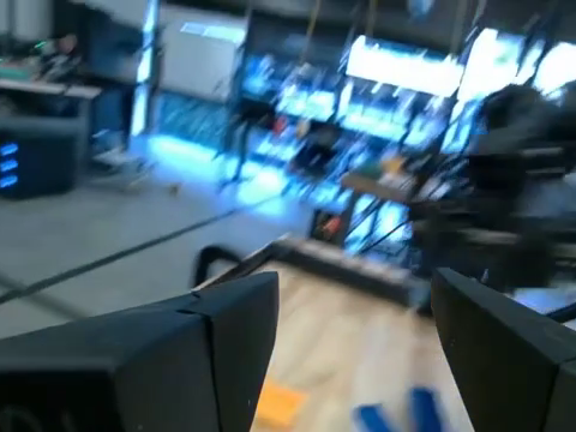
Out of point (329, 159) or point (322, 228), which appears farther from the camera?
point (329, 159)

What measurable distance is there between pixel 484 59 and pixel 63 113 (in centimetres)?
393.4

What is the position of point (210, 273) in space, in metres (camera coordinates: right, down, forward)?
(-0.145, 0.108, 0.748)

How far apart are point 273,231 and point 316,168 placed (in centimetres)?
93.0

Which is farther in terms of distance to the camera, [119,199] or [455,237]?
[119,199]

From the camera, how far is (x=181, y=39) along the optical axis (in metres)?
4.721

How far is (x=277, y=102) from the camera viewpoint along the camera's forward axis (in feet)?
14.614

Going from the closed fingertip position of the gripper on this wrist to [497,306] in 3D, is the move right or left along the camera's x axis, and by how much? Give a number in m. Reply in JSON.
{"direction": "right", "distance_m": 0.024}

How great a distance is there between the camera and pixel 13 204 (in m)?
2.929

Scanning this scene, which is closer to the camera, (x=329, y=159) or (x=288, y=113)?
(x=329, y=159)

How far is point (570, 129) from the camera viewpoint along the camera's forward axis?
1.025ft

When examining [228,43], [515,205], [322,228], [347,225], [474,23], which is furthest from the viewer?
[228,43]

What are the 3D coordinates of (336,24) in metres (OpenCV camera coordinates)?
(0.534, -2.083, 4.203)

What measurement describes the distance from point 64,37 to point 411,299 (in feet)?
13.930

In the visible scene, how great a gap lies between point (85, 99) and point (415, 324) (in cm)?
364.7

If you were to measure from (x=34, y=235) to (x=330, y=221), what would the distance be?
1907 mm

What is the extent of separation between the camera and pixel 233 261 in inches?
29.00

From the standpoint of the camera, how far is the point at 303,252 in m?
0.882

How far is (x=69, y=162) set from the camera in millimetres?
3239

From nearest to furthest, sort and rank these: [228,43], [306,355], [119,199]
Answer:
[306,355], [119,199], [228,43]

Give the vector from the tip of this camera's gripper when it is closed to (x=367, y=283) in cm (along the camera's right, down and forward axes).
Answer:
(14.8, 12.1, 69.0)

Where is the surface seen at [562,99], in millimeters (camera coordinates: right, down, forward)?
(246, -105, 328)

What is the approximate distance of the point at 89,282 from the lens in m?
2.158

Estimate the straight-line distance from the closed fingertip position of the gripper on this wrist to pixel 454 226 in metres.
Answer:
0.274

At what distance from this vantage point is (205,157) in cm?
487.8

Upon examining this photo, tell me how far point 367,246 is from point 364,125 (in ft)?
5.624

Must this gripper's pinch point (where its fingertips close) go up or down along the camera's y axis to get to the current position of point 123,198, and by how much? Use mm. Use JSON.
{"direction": "up", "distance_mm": 170}
